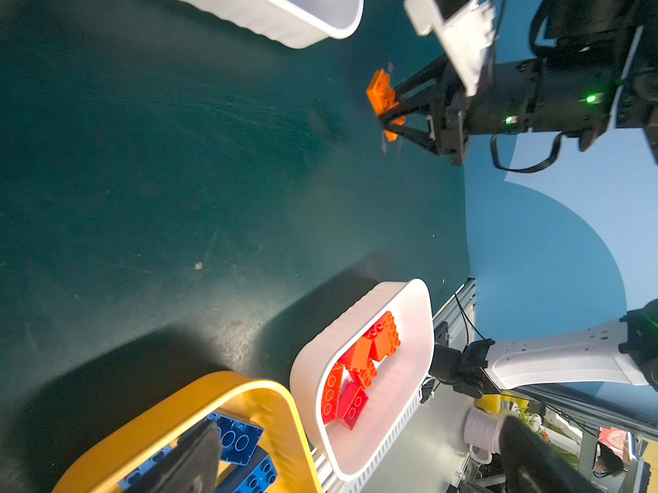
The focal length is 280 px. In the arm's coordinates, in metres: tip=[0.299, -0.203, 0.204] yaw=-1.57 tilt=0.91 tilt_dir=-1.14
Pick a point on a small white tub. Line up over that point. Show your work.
Small white tub: pixel (297, 23)
Where the gripper would land: (169, 316)
Gap right in the image ≈ 0.089 m
Gap up in the image ≈ 0.216 m
Image right, in the arm's axes = (cos(yaw), sin(yaw)) = (cos(-1.57), sin(-1.57)) = (0.001, -1.000)
Image up, in the arm's axes = (-sin(yaw), cos(yaw)) = (1.000, 0.001)
Move = gap right * image right + gap up * image up = 0.089 * (0.001, -1.000) + 0.216 * (1.000, 0.001) = (0.216, -0.089) m
Target = tip + move = (0.299, -0.203) + (0.216, -0.089) = (0.515, -0.292) m
Distance to move = sqrt(0.216^2 + (-0.089)^2) = 0.234 m
Lined up before the move (within 0.02 m)? 0.234 >= 0.02, so no
